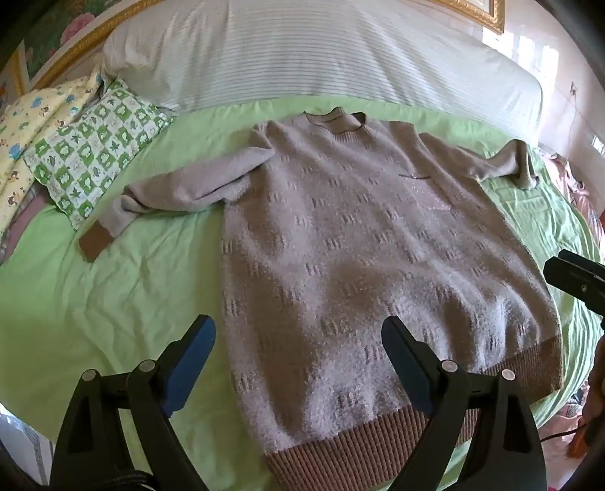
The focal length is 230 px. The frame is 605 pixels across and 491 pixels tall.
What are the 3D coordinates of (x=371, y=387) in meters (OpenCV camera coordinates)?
(0.072, 0.132, 0.193)

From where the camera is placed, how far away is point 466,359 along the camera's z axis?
7.62 inches

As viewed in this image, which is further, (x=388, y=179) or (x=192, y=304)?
(x=388, y=179)

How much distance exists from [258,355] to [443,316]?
0.209 meters

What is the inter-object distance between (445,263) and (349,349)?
18.3 cm

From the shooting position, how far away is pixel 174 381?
0.218 ft

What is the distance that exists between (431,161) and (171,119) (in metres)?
0.636

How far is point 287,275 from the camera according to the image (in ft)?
0.871

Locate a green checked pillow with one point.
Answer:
(91,155)

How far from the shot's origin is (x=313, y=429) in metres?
0.171

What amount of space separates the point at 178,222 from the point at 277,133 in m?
0.252

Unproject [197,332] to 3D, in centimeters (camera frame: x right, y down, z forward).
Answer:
(-4.4, 3.5, 9.0)

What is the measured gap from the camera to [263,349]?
0.219 m

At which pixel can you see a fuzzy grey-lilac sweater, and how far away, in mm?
[359,246], 289 mm

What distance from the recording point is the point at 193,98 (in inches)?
17.65

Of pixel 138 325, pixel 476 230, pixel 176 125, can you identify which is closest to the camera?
pixel 138 325

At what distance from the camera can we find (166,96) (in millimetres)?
430

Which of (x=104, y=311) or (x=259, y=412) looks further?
(x=104, y=311)

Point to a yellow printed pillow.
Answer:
(34, 125)

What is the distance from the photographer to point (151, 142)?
0.453 meters
